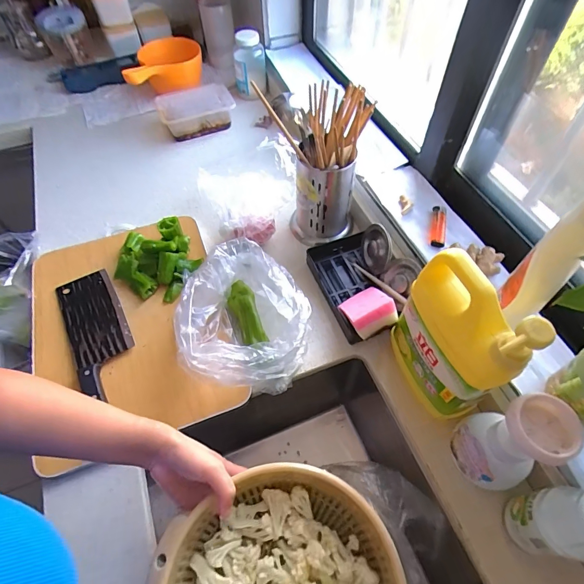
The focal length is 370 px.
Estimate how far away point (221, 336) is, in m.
0.496
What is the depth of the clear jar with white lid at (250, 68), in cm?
92.9
